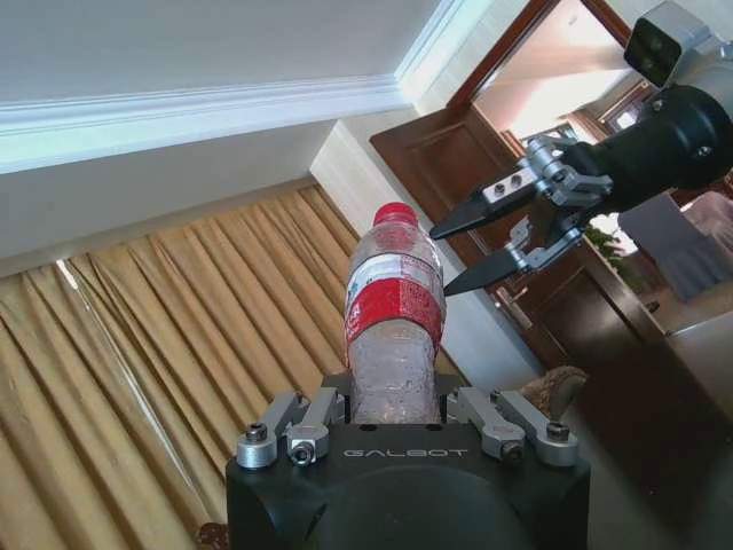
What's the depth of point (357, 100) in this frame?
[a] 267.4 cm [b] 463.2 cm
a
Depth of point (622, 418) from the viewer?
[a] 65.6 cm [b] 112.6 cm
a
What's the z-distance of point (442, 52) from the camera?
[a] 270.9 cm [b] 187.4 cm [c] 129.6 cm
a
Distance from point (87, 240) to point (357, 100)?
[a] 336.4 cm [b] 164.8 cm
b
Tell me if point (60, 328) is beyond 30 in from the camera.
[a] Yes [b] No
a
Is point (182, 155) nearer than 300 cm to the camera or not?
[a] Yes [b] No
a
